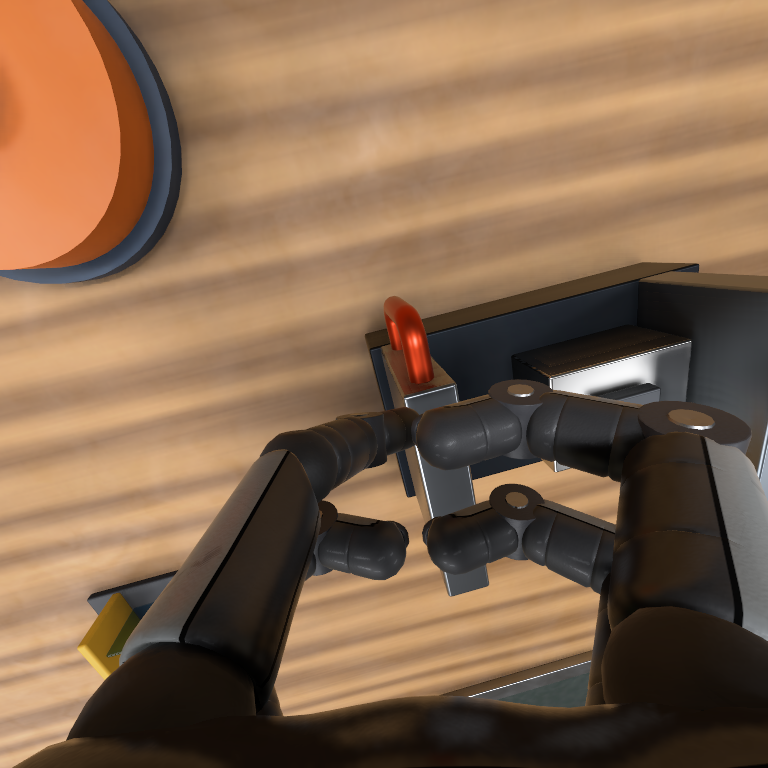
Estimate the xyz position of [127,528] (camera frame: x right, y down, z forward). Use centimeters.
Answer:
(-23.5, 13.2, 31.6)

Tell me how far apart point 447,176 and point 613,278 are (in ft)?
0.473

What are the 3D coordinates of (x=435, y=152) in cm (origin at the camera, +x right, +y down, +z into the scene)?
(3.6, -16.2, 24.2)

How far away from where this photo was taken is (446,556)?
96 mm

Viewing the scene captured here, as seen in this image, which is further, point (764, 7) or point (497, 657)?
point (497, 657)

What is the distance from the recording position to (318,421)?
0.992ft

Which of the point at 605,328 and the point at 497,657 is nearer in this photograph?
the point at 605,328

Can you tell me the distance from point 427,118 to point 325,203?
89 mm

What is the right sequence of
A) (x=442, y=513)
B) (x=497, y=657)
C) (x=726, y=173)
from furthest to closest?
(x=497, y=657) > (x=726, y=173) > (x=442, y=513)

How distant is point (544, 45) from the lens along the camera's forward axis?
0.749 ft

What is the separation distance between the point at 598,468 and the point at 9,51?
29.7cm

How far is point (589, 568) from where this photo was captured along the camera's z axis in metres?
0.088

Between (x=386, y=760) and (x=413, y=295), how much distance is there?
0.881 ft

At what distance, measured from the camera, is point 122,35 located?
19.1 centimetres

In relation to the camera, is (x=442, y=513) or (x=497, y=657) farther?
(x=497, y=657)

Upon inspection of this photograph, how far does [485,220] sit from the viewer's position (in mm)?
262

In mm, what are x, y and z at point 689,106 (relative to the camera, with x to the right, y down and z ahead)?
(222, -202, 251)

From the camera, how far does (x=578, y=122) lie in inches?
9.70

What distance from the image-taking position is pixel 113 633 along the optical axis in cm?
31.1

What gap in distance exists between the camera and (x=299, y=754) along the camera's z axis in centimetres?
2.8

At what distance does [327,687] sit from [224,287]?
48.2 cm

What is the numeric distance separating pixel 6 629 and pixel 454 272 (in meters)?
0.542

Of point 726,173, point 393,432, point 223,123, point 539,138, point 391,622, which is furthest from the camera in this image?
point 391,622
